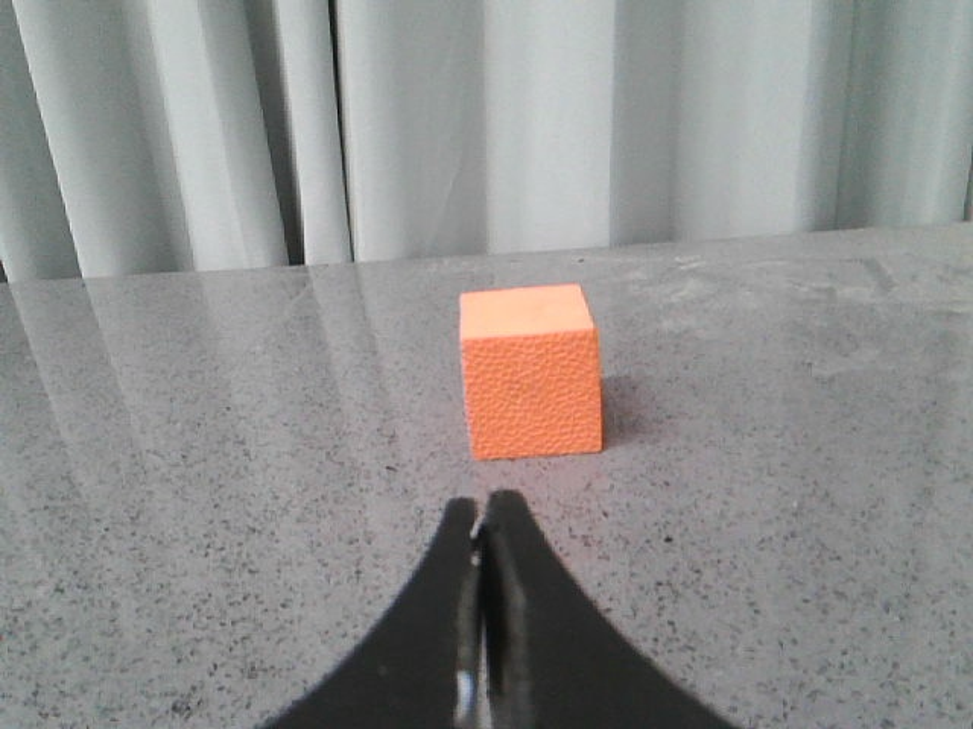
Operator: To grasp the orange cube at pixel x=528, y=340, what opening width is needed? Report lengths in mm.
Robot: Best guess: 58 millimetres.
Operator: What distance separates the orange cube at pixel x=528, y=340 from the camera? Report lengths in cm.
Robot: The orange cube at pixel x=528, y=340 sits about 31.4 centimetres away.
